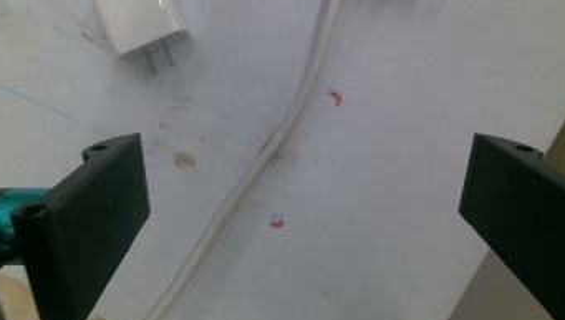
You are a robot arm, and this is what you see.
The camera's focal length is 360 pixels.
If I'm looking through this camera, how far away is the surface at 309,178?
25.2 cm

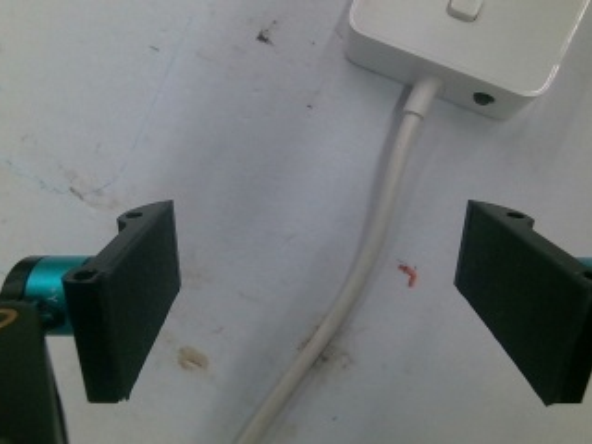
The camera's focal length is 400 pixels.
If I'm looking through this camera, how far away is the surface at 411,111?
17.6 cm

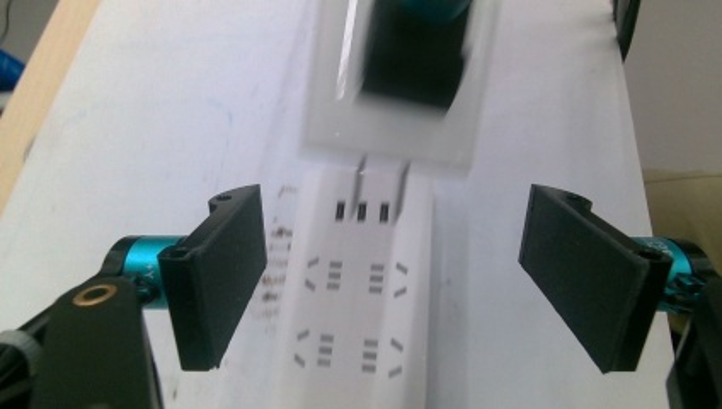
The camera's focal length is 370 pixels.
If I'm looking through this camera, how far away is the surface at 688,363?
6.6 cm

